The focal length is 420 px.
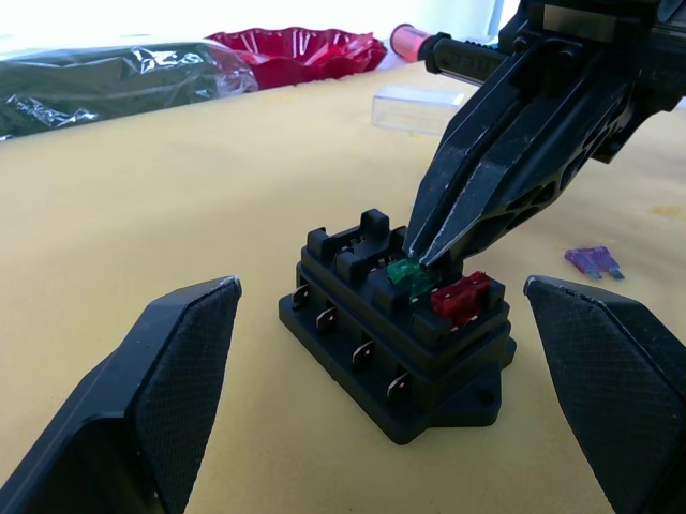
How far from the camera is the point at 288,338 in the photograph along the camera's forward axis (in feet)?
0.498

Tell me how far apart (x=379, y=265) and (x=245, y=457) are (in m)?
0.066

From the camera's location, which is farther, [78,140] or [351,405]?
[78,140]

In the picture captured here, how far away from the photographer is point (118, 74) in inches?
14.33

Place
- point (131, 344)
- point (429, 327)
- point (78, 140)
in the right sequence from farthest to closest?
point (78, 140) > point (429, 327) > point (131, 344)

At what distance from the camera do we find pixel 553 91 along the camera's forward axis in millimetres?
113

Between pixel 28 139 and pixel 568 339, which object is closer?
pixel 568 339

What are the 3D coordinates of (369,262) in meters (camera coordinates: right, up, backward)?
(0.007, -0.003, -0.133)

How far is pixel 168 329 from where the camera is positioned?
0.070 meters

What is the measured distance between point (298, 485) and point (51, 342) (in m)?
0.101

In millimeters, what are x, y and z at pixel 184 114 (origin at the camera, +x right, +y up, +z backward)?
(-147, 127, -388)

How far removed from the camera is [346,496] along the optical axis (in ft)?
0.344

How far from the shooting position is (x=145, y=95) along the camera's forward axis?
384mm

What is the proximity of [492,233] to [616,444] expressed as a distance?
0.058 metres

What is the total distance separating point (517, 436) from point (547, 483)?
0.014 metres

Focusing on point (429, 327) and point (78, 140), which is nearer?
point (429, 327)

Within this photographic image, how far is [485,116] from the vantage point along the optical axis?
11.0 centimetres

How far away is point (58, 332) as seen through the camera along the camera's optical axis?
0.150m

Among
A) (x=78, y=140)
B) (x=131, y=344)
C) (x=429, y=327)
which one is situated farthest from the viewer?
(x=78, y=140)

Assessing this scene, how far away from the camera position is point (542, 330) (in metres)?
0.096

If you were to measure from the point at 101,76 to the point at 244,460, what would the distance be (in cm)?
36.4

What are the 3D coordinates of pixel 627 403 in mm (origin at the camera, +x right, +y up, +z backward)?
(45, -24, -68)

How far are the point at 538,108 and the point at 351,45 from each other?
54.4 cm
